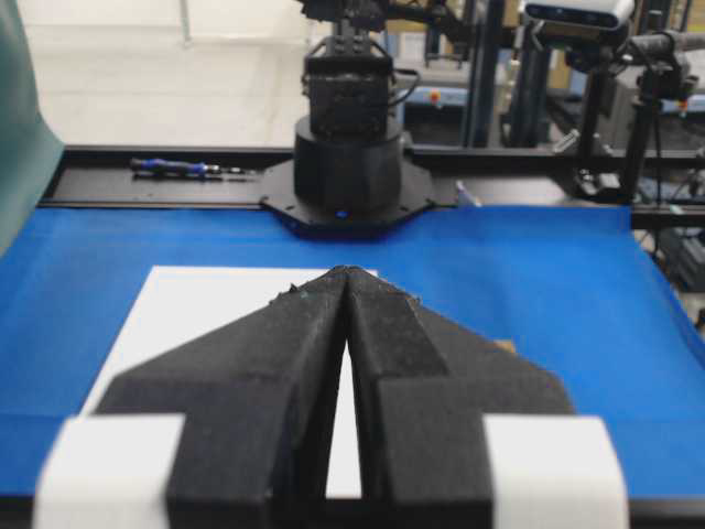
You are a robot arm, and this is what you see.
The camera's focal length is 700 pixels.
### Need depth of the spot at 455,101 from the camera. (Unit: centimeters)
262.7 centimeters

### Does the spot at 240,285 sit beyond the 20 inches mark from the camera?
yes

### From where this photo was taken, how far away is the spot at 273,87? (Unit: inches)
133.6 inches

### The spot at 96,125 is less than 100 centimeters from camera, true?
no

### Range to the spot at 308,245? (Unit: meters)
0.726 meters

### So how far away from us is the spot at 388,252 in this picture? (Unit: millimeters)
713 millimeters

